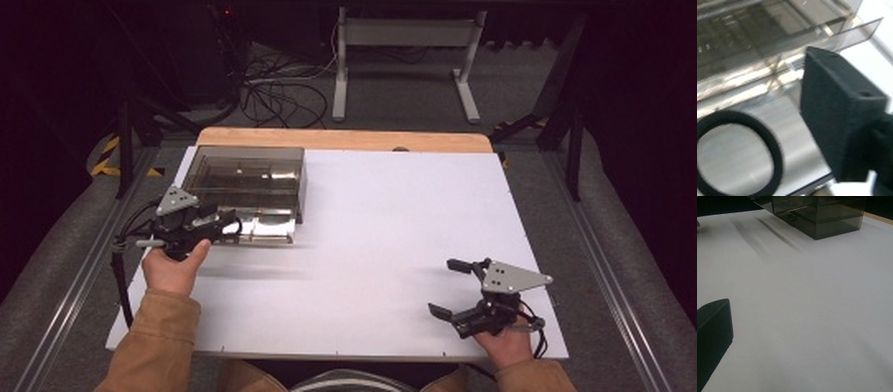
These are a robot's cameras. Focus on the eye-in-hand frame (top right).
**Which has more distance from the camera: the spot at pixel column 874, row 101 or the spot at pixel column 839, row 11?**
spot at pixel column 839, row 11

**What depth does the camera see the spot at pixel column 770, row 116 at, in centimeters? Just the number.**
24.3

**The spot at pixel column 854, row 105 — depth, in centimeters? Just the number.**
8.4

**The spot at pixel column 892, row 0 is how far from the camera, in centimeters? Just the number.**
37.5

